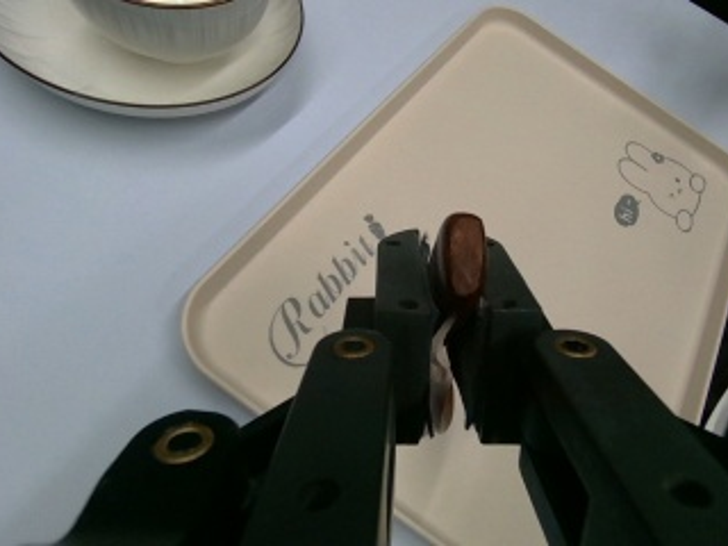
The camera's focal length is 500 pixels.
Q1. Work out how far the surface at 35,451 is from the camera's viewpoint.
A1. 21.5 centimeters.

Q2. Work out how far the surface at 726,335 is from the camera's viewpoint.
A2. 32.3 centimeters.

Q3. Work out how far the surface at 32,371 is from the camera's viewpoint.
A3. 22.8 centimeters.

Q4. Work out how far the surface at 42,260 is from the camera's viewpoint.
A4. 24.9 centimeters.

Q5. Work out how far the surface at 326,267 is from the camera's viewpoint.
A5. 27.7 centimeters.

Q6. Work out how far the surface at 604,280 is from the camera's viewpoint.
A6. 31.5 centimeters.

